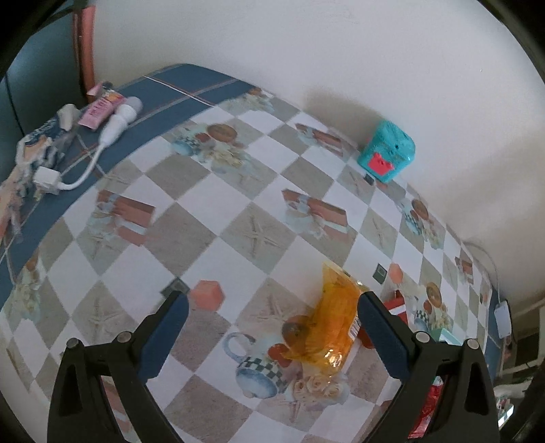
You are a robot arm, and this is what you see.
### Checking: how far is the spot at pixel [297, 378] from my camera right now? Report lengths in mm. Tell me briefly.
Roughly 167 millimeters.

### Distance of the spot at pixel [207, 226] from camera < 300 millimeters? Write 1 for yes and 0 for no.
1

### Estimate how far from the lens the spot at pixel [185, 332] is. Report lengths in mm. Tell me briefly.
Roughly 163 millimeters.

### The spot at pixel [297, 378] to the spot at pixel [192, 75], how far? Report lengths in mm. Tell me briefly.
~603 millimeters

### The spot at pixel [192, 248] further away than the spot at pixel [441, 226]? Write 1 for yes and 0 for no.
0

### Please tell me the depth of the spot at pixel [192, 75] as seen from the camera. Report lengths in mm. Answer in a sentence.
That's 370 millimeters.

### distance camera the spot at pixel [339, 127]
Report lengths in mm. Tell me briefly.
Roughly 372 millimeters from the viewpoint.

